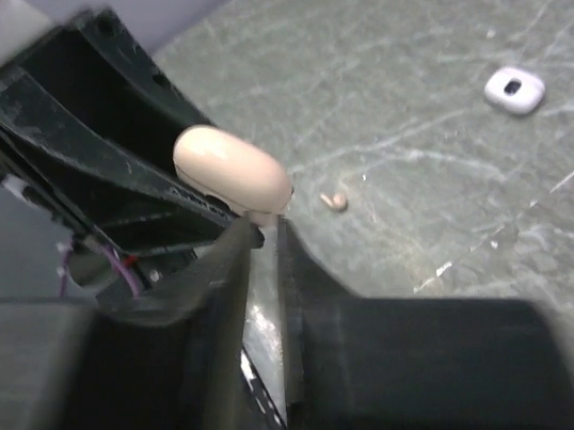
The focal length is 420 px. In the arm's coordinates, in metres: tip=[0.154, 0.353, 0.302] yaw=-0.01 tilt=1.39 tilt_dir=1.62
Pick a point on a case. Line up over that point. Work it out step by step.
Case: pixel (230, 170)
Going straight down, the gripper lands at: (369, 337)
Gap right in the image ≈ -0.015 m
Gap up in the image ≈ 0.028 m
Image right, in the arm's axes = (cos(yaw), sin(yaw)) = (cos(-0.01), sin(-0.01)) = (1.000, -0.010)
Image up, in the arm's axes = (-sin(yaw), cos(yaw)) = (0.010, 1.000)
Move = gap right * image right + gap up * image up = -0.015 * (1.000, -0.010) + 0.028 * (0.010, 1.000) = (-0.015, 0.028) m
Target = tip + move = (0.154, 0.353) + (-0.015, 0.028) = (0.139, 0.381) m
Distance to move = sqrt((-0.015)^2 + 0.028^2) = 0.032 m
Lined up to begin with (within 0.02 m)? 0.032 >= 0.02, so no
